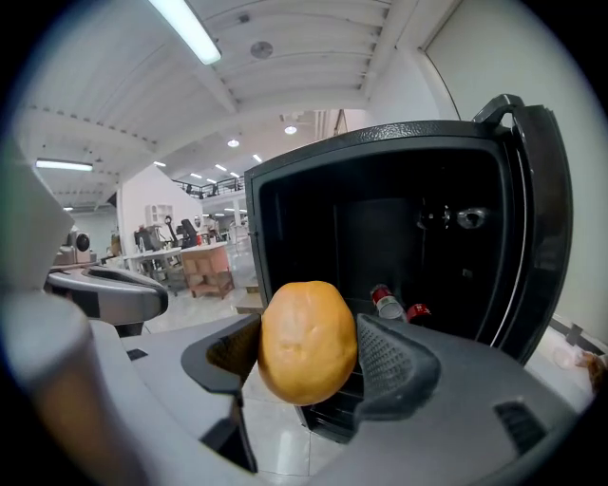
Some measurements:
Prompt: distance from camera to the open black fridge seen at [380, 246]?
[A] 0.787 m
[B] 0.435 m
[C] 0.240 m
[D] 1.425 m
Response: B

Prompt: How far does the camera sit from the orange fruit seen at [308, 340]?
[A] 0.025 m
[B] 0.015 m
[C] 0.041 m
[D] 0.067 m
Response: D

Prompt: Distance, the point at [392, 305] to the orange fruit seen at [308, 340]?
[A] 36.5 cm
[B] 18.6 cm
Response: A

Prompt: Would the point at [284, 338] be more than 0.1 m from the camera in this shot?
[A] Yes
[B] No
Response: B

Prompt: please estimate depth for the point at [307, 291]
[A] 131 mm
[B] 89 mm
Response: B

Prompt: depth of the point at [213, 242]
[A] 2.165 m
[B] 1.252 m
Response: A

